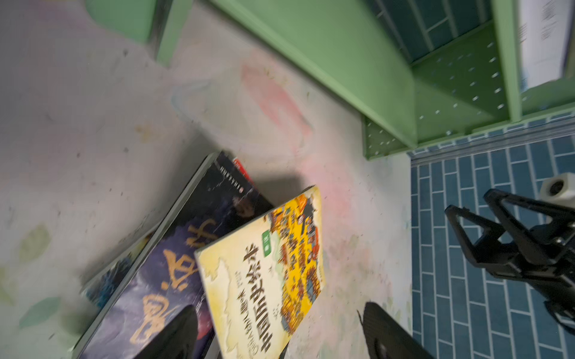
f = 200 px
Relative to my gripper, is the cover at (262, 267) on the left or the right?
Left
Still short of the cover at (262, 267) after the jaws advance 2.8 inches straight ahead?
Yes
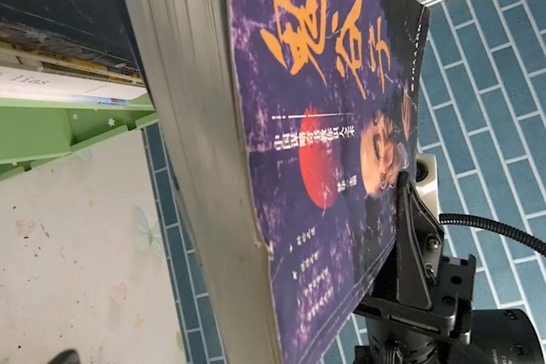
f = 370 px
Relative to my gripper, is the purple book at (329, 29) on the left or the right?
Right
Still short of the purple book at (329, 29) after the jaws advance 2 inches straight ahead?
Yes
